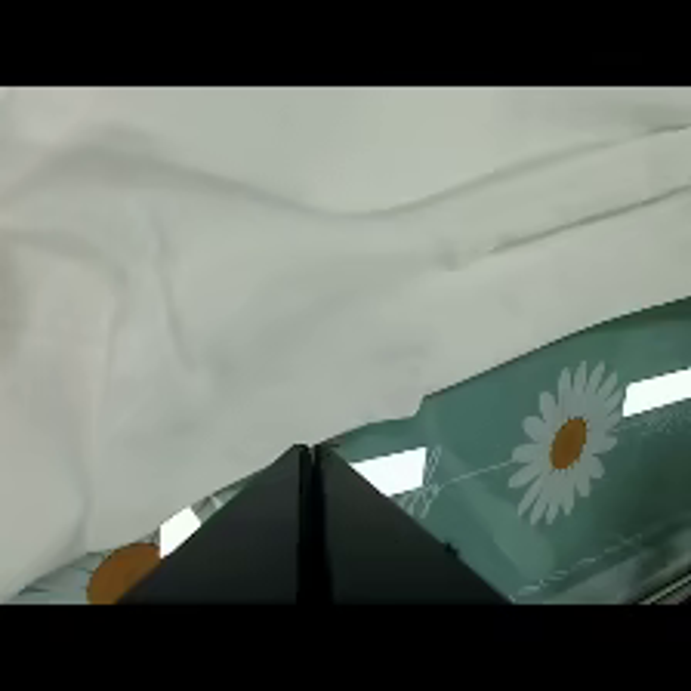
Pixel (94, 516) appears at a camera distance of 0.302 meters.
Pixel (550, 498) sits deeper in the scene than pixel (516, 146), by 0.128 meters.
The segment joining pixel (288, 263) and pixel (556, 541) has a length of 0.324 meters.
From where the picture was taken, pixel (556, 541) is about 0.528 meters away.
Comparing pixel (643, 538) and pixel (288, 263), the more distant object is pixel (643, 538).
